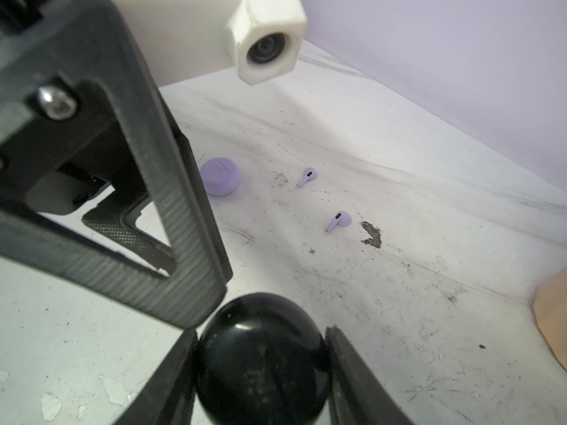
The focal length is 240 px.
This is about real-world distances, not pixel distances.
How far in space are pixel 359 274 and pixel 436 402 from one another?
0.335ft

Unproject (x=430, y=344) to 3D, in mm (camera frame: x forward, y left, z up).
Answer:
(225, -125, -107)

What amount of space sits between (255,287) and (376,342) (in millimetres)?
113

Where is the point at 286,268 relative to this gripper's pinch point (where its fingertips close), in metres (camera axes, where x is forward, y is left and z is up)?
(0.147, -0.013, -0.005)

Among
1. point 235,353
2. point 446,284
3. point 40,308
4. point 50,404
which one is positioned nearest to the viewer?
point 235,353

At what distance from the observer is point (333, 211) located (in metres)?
0.291

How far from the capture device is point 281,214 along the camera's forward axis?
0.910ft

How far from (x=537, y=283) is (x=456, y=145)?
203 mm

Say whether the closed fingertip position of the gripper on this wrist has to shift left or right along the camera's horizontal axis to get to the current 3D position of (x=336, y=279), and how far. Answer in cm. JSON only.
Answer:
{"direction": "right", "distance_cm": 6.2}

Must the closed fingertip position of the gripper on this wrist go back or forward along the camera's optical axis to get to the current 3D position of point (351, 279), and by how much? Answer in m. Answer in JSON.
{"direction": "forward", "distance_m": 0.152}

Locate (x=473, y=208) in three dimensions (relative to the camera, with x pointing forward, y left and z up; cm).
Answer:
(32.4, -23.3, 0.6)

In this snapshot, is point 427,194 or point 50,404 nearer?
point 50,404

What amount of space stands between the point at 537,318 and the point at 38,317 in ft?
1.444

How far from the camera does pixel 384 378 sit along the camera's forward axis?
20.5 cm

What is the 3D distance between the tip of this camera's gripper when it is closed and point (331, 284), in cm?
15.7

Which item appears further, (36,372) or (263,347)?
(36,372)

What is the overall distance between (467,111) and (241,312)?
501mm

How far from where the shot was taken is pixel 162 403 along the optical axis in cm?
6.0

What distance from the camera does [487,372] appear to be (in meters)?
0.221

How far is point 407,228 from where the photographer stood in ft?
0.958

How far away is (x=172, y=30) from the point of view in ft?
0.304

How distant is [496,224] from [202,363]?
0.366 metres

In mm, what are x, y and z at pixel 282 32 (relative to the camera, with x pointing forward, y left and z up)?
(100, 1, 72)

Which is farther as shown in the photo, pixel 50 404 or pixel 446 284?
pixel 446 284

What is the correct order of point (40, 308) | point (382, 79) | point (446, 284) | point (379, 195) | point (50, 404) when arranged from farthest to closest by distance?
point (382, 79)
point (379, 195)
point (446, 284)
point (40, 308)
point (50, 404)

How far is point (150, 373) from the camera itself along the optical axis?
177 millimetres

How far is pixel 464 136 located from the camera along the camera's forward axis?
0.410 metres
